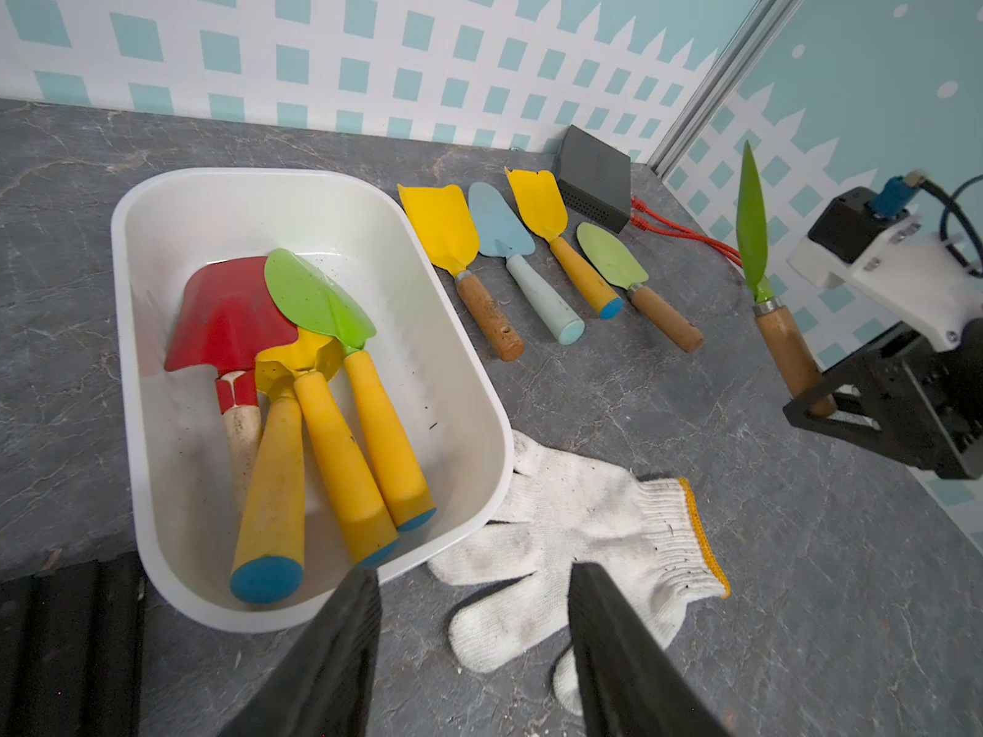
From the camera's view, which side of the bright green blade at (317,305) should you push, left or right, to slide it away from the light blue shovel at (505,241)?
right

From the wrist camera's view, if the gripper slides left, is it moving toward or away from the bright green blade at (317,305)?
toward

Suppose the light blue shovel at (505,241) and the red shovel at (231,323) traded spots. Would the light blue shovel at (505,241) then be nearer the camera than the red shovel at (231,323)?
yes

Which vertical rule-of-thirds line is the white storage box at (194,218) nearer to: left or right?
left

Panning which way, left or right, would carry the white storage box at (194,218) out of view before it ever reaches the centre?
right

